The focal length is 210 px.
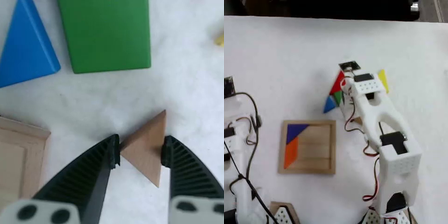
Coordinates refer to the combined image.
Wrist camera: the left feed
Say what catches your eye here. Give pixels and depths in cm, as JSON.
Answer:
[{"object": "blue triangle", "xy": [25, 46], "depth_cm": 9.4}, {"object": "small brown triangle", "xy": [147, 147], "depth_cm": 11.6}]

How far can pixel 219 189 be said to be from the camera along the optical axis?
8.3 cm

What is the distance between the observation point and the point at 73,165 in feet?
0.324

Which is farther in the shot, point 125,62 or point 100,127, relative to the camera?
point 100,127

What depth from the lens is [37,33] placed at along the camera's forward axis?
0.301 ft

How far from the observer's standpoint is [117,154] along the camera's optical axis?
4.64 inches

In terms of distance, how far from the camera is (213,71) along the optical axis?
0.101 meters

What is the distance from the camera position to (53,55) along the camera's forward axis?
0.322 feet

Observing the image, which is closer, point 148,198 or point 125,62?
point 125,62

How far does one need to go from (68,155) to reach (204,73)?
9.2 centimetres

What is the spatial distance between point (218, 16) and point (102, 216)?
0.148m

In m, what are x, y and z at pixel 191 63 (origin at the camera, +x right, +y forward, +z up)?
(0.038, 0.101, 0.023)

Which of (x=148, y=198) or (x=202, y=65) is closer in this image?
(x=202, y=65)

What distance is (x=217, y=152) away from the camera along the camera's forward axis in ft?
0.407

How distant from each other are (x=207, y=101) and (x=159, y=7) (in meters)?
0.053

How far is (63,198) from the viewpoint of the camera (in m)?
0.083

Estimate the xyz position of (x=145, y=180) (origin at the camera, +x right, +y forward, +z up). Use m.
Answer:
(0.022, 0.139, -0.045)

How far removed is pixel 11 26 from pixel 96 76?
0.138ft
